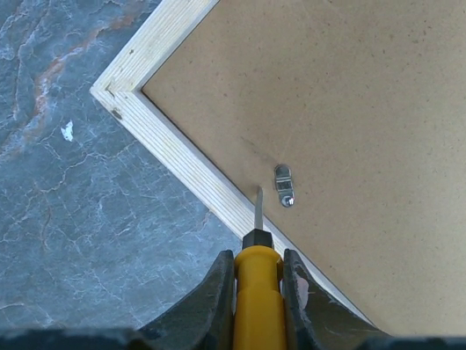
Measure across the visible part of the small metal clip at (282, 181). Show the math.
Actual size ≈ 2.2 cm
Edges: (280, 164), (287, 207)
Apparent size = sqrt((287 - 280)^2 + (207 - 164)^2) = 44 px
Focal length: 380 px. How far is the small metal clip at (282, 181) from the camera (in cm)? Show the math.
Distance = focal length * actual size / apparent size = 380 * 2.2 / 44 = 19.0 cm
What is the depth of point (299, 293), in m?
0.098
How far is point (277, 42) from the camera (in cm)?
17.2
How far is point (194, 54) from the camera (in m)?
0.176
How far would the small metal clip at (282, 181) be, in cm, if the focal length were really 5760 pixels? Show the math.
Distance = focal length * actual size / apparent size = 5760 * 2.2 / 44 = 288.0 cm
